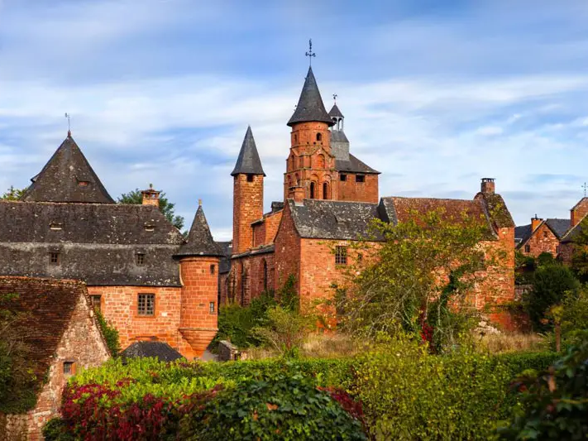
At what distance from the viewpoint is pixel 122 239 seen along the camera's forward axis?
149 ft

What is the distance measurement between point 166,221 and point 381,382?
29.7 metres

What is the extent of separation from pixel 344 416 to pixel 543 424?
6030 mm

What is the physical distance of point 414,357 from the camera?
1959 cm

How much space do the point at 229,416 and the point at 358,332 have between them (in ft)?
94.7

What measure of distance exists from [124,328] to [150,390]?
25993 mm

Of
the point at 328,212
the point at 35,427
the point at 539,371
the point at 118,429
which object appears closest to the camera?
the point at 539,371

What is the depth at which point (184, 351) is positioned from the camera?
44.3m

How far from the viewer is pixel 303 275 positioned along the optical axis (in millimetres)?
49310

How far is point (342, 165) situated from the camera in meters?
77.1

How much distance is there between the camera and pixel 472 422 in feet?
59.7

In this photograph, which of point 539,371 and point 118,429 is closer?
point 539,371

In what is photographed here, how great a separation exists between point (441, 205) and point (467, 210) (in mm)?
1662

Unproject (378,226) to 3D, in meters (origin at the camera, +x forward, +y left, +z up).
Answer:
(44.20, -4.20, -0.29)

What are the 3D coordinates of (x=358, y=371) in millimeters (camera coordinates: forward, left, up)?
(19702, -1432, -3340)

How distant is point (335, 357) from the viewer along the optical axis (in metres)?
35.7

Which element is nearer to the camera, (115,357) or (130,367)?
(130,367)

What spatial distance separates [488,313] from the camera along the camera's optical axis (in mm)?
43758

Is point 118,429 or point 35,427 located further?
point 35,427

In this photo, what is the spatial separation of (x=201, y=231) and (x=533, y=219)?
41253 mm

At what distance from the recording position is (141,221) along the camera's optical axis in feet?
152

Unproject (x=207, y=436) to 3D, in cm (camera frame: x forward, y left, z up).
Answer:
(1183, 115, -287)

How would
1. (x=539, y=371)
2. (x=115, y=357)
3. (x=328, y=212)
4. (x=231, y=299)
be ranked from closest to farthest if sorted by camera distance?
1. (x=539, y=371)
2. (x=115, y=357)
3. (x=328, y=212)
4. (x=231, y=299)
